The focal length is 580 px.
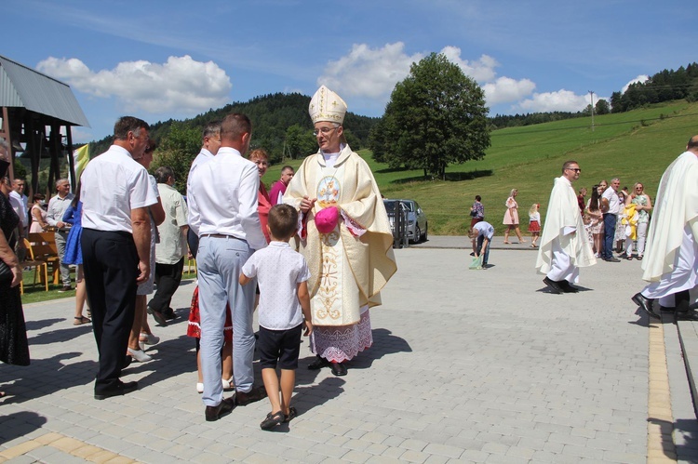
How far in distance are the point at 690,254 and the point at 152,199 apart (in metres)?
6.27

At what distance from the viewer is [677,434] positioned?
3.86 m

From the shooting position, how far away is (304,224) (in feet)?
18.6

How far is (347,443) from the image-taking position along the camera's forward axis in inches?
151

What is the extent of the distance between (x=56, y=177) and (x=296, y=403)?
30.8 meters

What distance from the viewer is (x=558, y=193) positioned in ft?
32.1

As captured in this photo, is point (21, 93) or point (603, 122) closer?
point (21, 93)

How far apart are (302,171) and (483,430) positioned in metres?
3.03

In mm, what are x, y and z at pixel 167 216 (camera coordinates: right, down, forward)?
(-2376, -208, 7609)

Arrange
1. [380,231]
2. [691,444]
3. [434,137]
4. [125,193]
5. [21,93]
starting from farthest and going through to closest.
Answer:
1. [434,137]
2. [21,93]
3. [380,231]
4. [125,193]
5. [691,444]

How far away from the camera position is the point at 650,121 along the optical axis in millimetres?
69188

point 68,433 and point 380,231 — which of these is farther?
point 380,231

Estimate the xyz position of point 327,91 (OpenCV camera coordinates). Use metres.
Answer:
(-0.21, -1.37, 5.66)

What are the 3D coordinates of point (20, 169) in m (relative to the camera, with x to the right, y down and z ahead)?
(-41.42, -7.87, 73.19)

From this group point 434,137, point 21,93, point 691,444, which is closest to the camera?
point 691,444

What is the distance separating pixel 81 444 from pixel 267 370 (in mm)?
1312

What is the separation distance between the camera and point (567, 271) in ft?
32.4

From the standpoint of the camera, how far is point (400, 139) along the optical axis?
6072 centimetres

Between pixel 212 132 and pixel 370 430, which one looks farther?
pixel 212 132

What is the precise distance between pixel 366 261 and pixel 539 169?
4993 centimetres

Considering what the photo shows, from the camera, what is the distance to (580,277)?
12.2 meters

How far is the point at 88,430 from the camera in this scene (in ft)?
13.6

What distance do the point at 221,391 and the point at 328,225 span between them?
1.81 m
